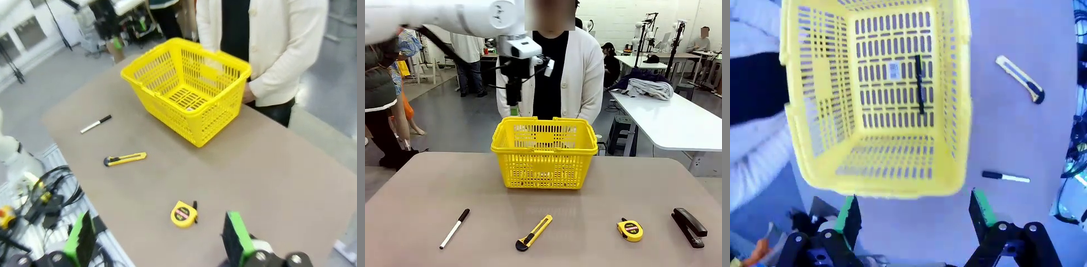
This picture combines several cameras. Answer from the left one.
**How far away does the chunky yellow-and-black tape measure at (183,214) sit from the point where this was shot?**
The depth is 57.4 centimeters.

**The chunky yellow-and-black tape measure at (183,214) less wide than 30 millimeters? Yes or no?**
no

